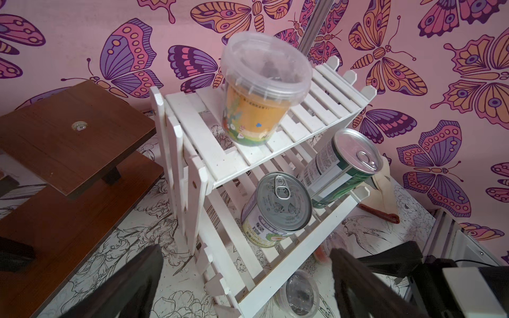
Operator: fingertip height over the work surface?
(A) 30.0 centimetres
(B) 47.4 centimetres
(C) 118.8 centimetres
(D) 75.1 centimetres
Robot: A
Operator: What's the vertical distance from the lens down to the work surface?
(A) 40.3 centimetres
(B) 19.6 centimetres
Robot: A
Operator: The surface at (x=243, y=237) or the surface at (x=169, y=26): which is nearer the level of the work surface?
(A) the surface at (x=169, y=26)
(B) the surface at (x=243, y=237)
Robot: B
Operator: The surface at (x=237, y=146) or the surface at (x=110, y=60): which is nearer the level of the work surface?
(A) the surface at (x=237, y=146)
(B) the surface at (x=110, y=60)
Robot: B
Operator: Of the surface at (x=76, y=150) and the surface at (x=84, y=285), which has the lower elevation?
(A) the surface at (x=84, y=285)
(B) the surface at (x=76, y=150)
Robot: A
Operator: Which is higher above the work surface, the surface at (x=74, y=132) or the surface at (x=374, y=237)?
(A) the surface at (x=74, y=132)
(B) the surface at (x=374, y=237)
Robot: A
